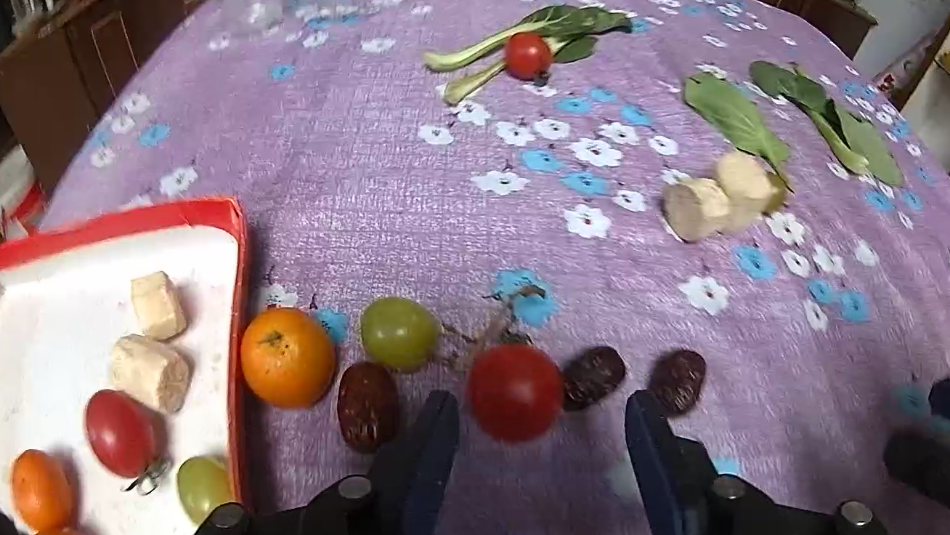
Query: check: width of the red tomato < 1 centimetre? Write 1 for yes and 0 for no.
Result: 0
